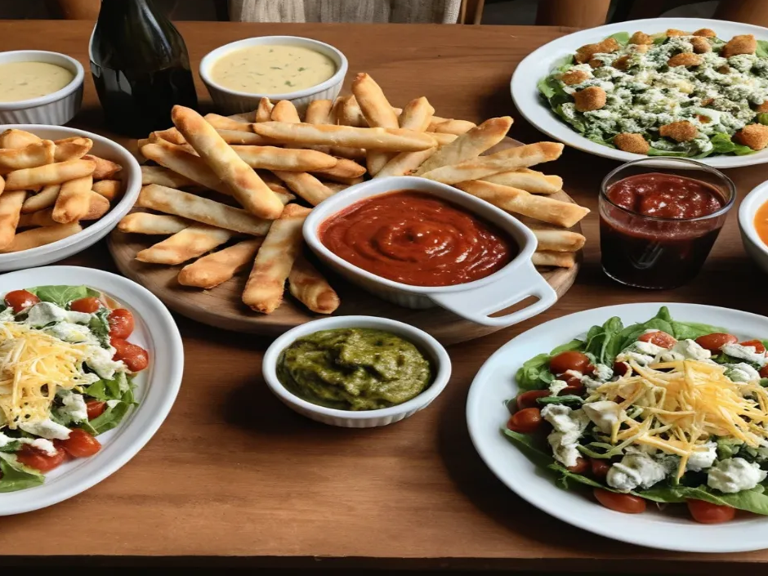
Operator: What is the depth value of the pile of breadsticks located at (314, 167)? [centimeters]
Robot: 80.6
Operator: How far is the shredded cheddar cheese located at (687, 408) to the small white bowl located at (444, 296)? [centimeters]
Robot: 16.3
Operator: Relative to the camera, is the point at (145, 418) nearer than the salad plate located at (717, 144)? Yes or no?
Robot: Yes
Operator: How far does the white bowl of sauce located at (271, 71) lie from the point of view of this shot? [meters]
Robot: 0.958
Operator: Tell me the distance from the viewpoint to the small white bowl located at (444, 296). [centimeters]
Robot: 70.9
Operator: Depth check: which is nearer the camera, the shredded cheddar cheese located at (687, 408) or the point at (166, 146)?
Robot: shredded cheddar cheese located at (687, 408)
